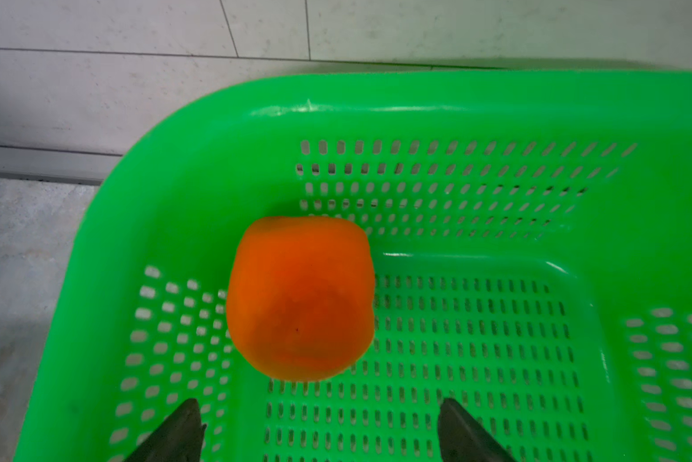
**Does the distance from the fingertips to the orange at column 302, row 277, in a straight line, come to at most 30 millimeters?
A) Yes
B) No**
B

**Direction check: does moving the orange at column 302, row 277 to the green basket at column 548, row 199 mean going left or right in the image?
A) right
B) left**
A

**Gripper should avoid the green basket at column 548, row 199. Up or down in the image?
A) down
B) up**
A

